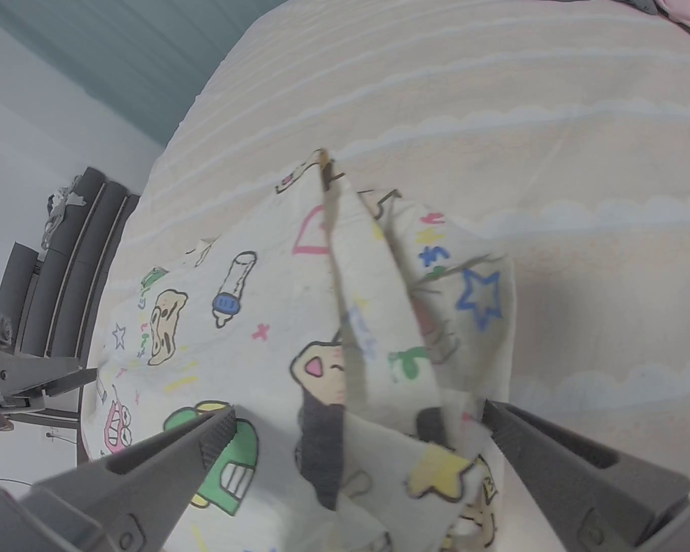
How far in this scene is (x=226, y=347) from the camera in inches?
4.04

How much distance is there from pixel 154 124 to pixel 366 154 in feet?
7.301

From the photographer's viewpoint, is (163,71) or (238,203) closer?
(238,203)

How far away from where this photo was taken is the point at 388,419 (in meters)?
0.077

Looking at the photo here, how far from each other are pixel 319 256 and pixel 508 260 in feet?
0.253

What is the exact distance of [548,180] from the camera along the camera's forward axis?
0.350 ft

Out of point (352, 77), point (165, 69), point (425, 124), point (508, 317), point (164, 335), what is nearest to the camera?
point (508, 317)

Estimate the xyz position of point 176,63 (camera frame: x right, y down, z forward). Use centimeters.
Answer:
(-101.9, -128.1, 115.3)

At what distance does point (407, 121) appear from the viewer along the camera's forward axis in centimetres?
16.3

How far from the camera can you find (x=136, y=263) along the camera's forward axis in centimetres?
31.6

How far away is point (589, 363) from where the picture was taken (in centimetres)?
7.5

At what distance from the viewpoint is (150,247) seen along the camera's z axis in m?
0.304

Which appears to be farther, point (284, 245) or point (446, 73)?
point (446, 73)

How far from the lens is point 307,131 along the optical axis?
0.701 feet

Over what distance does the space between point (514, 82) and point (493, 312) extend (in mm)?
165

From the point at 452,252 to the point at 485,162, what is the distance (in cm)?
6.8

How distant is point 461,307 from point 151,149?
7.746 feet

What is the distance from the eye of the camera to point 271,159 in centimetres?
22.3

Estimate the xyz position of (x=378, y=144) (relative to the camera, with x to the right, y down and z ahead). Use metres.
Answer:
(0.022, -0.090, 0.167)

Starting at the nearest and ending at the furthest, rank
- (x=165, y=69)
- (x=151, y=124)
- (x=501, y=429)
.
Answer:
(x=501, y=429) < (x=165, y=69) < (x=151, y=124)

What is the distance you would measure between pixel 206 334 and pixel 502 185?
0.163 meters

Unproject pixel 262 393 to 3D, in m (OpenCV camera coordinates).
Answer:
(-0.029, 0.041, 0.084)

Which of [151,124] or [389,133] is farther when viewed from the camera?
[151,124]
